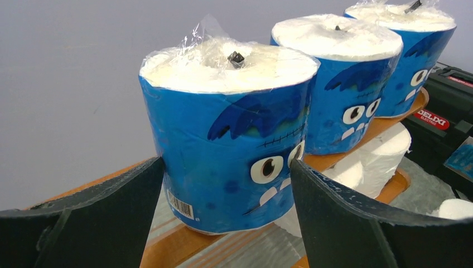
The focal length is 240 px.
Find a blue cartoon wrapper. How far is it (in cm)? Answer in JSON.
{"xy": [355, 47], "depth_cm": 17.8}
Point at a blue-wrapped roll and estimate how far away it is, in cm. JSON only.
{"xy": [426, 27], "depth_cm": 22.4}
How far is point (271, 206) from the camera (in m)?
0.155
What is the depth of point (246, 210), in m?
0.148
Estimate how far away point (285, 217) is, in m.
0.307
